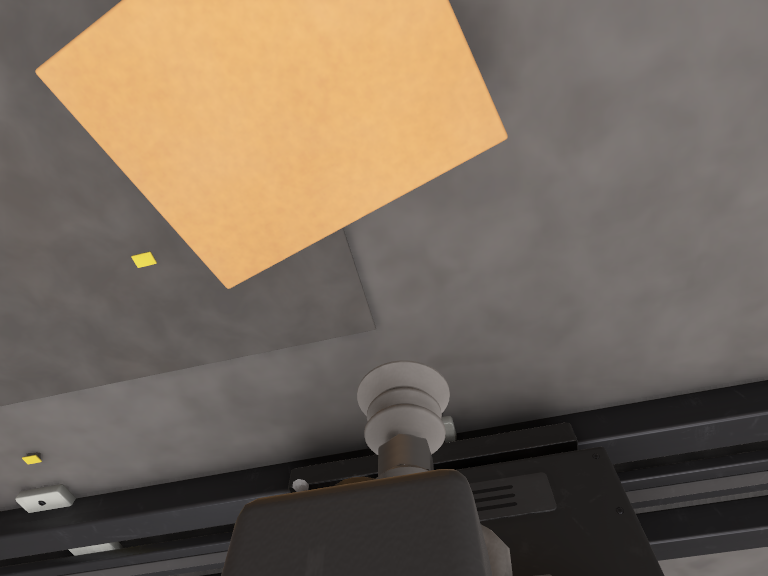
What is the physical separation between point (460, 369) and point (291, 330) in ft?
0.554

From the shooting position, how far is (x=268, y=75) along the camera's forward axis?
22.8cm

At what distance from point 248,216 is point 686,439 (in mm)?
465

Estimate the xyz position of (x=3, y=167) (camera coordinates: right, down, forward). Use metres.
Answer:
(-0.287, -0.091, 0.370)

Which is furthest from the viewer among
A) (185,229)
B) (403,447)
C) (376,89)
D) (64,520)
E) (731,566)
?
(731,566)

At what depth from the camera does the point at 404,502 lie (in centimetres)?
6.0

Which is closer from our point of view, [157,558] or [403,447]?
[403,447]

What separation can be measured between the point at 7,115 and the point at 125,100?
0.616 feet

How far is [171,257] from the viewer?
41.1 centimetres

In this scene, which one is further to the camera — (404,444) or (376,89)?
(376,89)

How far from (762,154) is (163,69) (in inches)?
16.21

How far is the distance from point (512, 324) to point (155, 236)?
1.048 feet

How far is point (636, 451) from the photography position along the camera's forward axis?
48.9 cm

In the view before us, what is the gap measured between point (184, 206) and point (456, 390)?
1.089ft

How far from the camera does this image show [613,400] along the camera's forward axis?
507 millimetres

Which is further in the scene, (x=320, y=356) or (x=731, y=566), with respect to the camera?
(x=731, y=566)

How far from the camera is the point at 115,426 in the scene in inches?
20.77

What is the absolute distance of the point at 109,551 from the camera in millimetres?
630

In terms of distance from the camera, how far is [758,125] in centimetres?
35.7

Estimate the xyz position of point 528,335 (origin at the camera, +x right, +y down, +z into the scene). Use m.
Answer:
(0.136, 0.045, 0.461)

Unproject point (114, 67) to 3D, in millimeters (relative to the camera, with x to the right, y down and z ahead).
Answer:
(-124, -102, 226)

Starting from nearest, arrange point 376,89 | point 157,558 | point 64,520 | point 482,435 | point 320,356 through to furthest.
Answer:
point 376,89, point 320,356, point 482,435, point 64,520, point 157,558

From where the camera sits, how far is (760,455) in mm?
523
